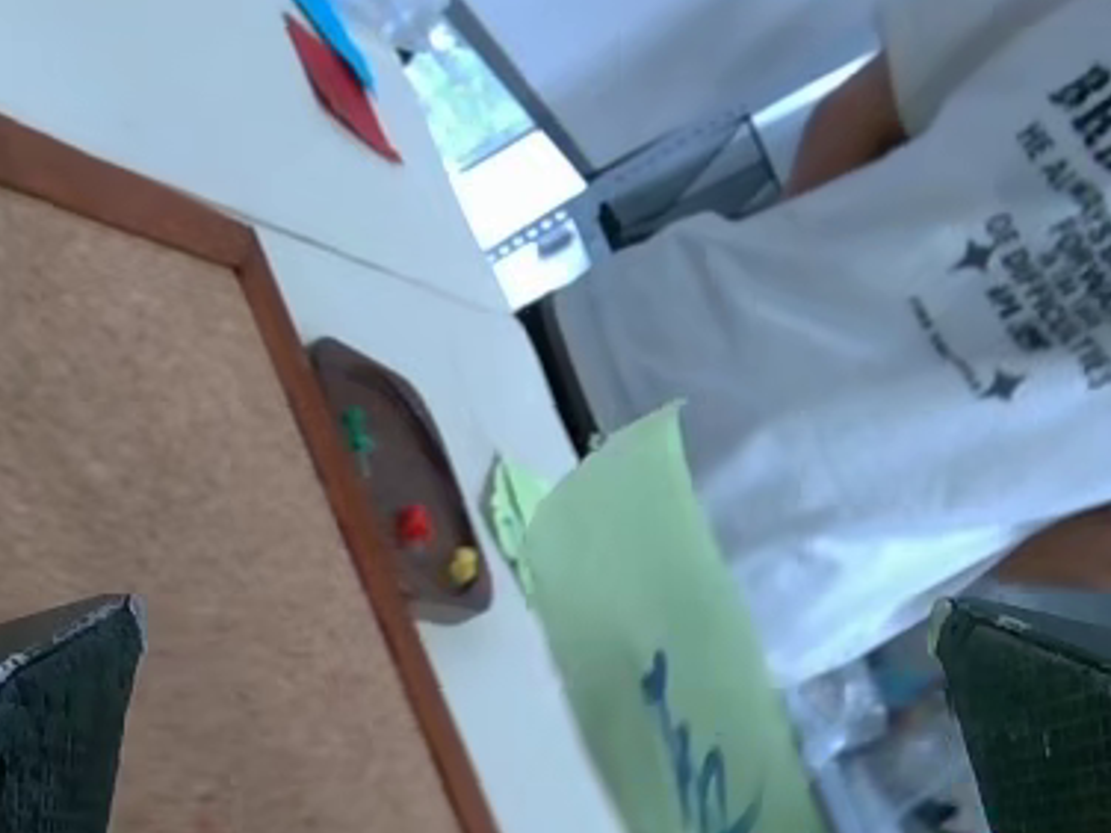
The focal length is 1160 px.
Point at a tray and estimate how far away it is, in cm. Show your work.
Position in the image: (400, 480)
Edges: (356, 349), (460, 622)
Size in the image = sqrt((460 - 356)**2 + (622 - 349)**2) = 292 px
True size ~ 9.5 cm
Depth = focal length * true size / size in the image = 1160 * 9.5 / 292 = 37.7 cm
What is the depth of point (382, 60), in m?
0.620
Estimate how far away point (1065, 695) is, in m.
0.083
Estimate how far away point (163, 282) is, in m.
0.283
